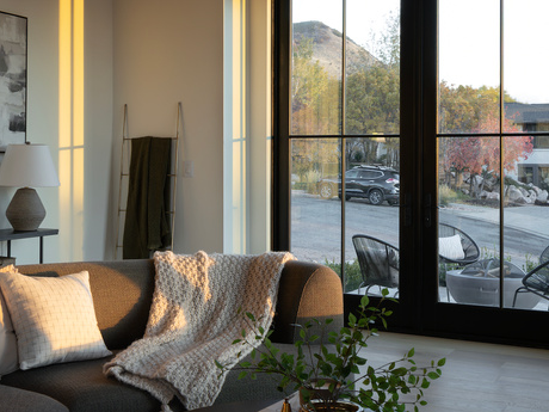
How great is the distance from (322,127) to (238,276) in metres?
2.62

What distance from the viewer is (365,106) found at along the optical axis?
18.9 feet

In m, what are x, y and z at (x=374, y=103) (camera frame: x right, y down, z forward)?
(0.68, -0.71, 5.73)

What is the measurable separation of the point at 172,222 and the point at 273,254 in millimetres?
2435

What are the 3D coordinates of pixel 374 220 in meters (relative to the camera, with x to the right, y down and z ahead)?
(0.69, 0.10, 5.78)

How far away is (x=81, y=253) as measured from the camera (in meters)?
5.82

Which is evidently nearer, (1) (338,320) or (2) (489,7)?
(1) (338,320)

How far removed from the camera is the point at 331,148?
19.3 ft

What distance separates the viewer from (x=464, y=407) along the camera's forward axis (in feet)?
13.1

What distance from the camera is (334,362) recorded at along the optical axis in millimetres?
1980

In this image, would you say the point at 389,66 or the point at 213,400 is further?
the point at 389,66

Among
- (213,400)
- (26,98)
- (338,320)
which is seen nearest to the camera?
(213,400)

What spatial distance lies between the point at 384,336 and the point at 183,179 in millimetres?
1797

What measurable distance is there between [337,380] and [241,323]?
4.47ft

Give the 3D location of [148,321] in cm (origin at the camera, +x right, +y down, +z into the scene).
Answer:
(-52, 48, 334)

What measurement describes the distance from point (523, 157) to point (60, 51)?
3.18 metres

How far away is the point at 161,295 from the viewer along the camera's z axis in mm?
3378

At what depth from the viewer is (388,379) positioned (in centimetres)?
200

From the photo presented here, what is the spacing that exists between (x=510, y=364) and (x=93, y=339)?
2764 millimetres

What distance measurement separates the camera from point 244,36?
599cm

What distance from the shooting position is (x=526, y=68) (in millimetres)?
5332

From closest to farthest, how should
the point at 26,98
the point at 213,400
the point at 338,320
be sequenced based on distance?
the point at 213,400, the point at 338,320, the point at 26,98

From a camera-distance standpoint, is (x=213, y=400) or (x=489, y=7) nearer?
(x=213, y=400)
